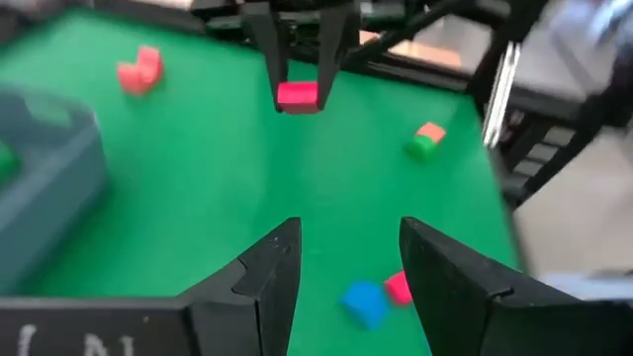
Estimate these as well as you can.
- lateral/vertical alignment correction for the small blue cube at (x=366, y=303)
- right by 32 millimetres; down by 147 millimetres
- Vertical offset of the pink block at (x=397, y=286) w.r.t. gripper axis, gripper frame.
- down by 143 millimetres
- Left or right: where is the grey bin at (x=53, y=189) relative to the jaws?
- left
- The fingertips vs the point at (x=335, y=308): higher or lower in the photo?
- higher
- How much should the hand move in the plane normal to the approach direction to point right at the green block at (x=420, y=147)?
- right by 126 millimetres; down by 50 millimetres
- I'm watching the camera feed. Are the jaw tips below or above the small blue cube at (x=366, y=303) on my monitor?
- above
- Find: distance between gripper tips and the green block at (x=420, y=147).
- ~354 millimetres
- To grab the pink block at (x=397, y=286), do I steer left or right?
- right
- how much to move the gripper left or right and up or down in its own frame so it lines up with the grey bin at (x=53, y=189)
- left by 231 millimetres; down by 41 millimetres
